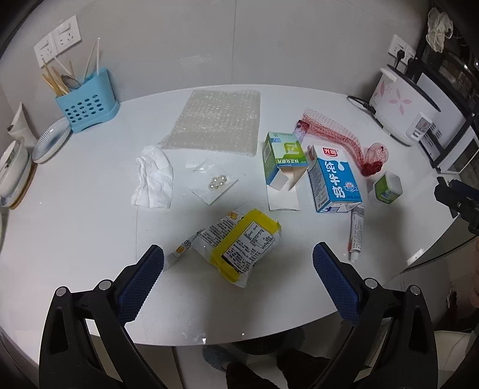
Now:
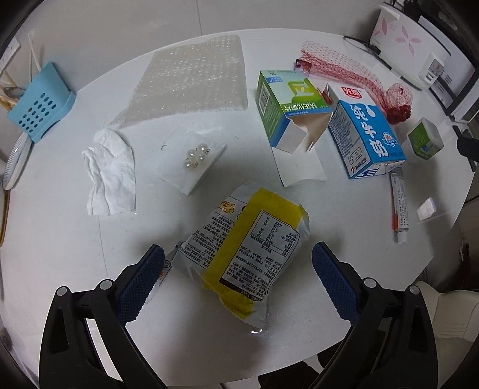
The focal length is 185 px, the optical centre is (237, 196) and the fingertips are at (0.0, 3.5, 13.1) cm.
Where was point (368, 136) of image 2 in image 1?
[332, 184]
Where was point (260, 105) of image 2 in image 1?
[264, 155]
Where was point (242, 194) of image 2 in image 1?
[243, 209]
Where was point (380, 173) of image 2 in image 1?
[343, 211]
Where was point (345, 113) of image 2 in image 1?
[319, 167]
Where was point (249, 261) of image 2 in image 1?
[241, 249]
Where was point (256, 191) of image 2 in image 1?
[252, 209]
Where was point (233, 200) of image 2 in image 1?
[236, 212]
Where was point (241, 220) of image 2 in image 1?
[240, 224]
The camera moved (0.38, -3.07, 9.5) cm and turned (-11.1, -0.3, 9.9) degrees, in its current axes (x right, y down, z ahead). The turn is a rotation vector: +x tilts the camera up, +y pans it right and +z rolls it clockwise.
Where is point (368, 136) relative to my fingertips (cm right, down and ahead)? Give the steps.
In image 1: (332, 184)
Lens distortion: too large to triangulate
Estimated depth ≈ 13.9 cm
Right of the camera ≈ 12.8 cm
Down from the camera ≈ -5.8 cm
From the fingertips = (right, down, depth) - fingertips = (12.8, -5.8, 13.9) - (0.0, 3.5, 13.1) = (12.8, -9.3, 0.8) cm
Between the fingers? no
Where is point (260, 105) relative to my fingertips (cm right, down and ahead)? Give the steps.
In image 1: (264, 155)
Lens distortion: small
With the camera's turn undone = (264, 155) rotated by (11.1, 0.3, -9.9) degrees = (256, 111)
Shift in y = 111 - 105 = 6 px, too small to triangulate
Estimated depth ≈ 19.0 cm
Right of the camera ≈ 2.6 cm
Down from the camera ≈ -10.4 cm
From the fingertips = (right, down, depth) - fingertips = (2.6, -10.4, 19.0) - (0.0, 3.5, 13.1) = (2.6, -13.9, 5.9) cm
Between the fingers? no
